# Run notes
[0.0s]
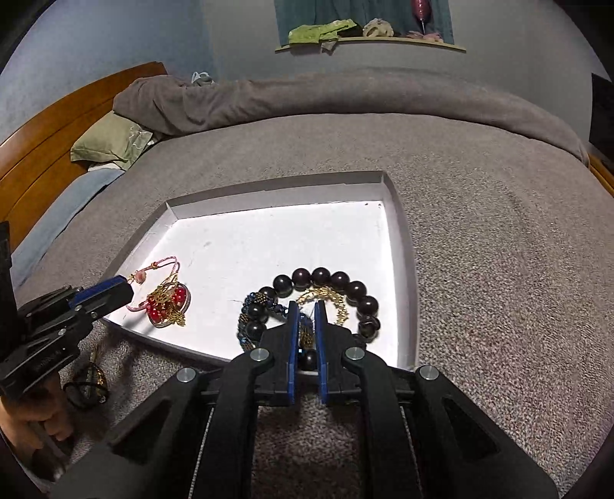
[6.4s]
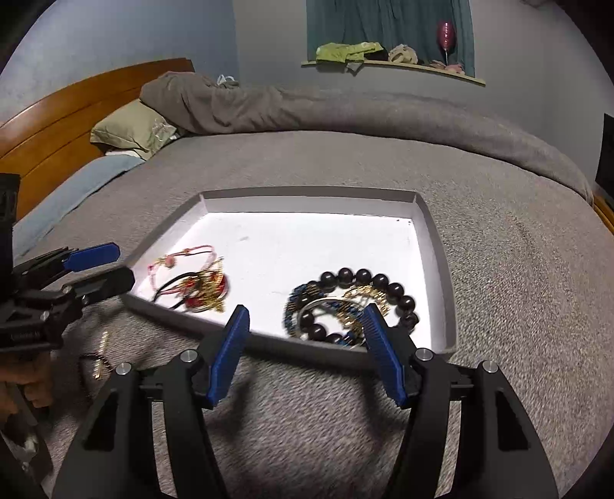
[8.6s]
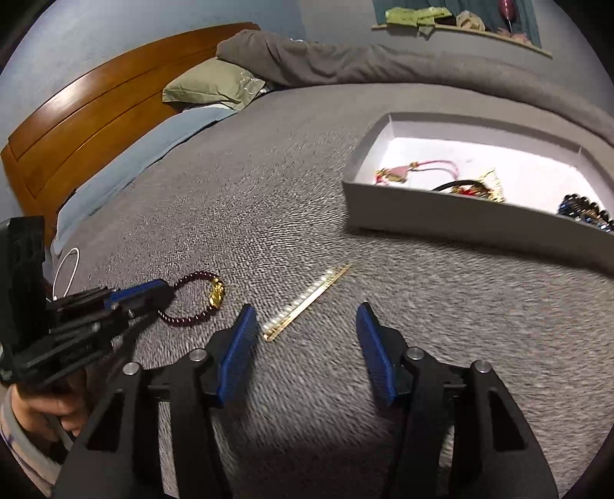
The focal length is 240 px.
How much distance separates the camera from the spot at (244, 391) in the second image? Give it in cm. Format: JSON {"value_cm": 12.8}
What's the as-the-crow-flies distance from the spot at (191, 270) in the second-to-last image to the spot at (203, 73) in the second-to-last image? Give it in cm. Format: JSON {"value_cm": 201.3}
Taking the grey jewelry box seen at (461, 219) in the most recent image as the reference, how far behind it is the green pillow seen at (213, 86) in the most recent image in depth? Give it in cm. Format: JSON {"value_cm": 62.8}
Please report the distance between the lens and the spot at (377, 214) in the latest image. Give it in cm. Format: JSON {"value_cm": 14.3}
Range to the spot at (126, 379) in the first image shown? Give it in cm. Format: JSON {"value_cm": 13.8}
